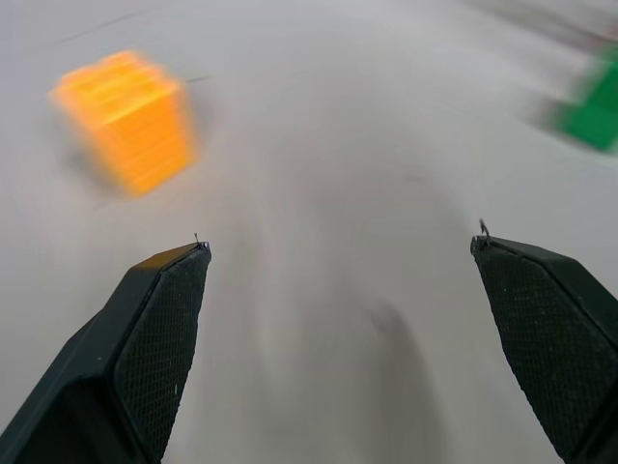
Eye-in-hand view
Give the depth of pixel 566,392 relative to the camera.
Approx. 6.6 cm.
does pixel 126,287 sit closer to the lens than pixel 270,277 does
Yep.
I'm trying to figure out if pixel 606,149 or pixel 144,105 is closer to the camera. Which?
Pixel 144,105.
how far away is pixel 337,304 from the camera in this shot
Approx. 13.9 cm.
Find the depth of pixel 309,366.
Approx. 12.5 cm.
